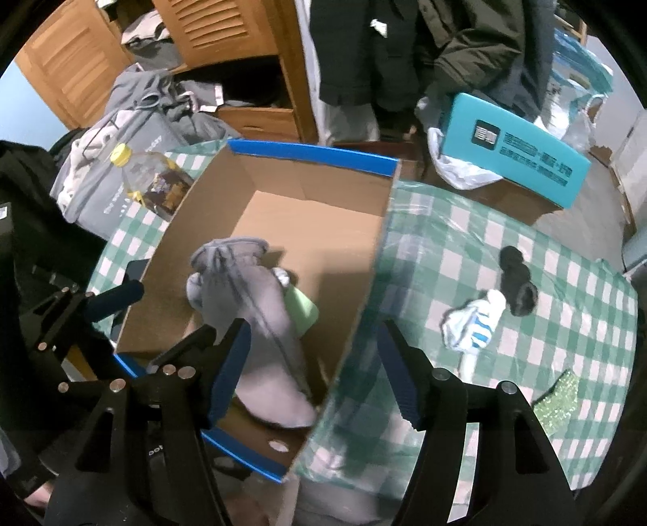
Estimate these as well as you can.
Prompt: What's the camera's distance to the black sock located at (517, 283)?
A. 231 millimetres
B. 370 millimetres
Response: A

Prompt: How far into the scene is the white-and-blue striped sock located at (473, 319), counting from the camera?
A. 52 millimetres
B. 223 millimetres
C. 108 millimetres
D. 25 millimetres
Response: B

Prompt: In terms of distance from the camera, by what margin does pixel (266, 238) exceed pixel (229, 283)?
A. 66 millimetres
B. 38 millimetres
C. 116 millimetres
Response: C

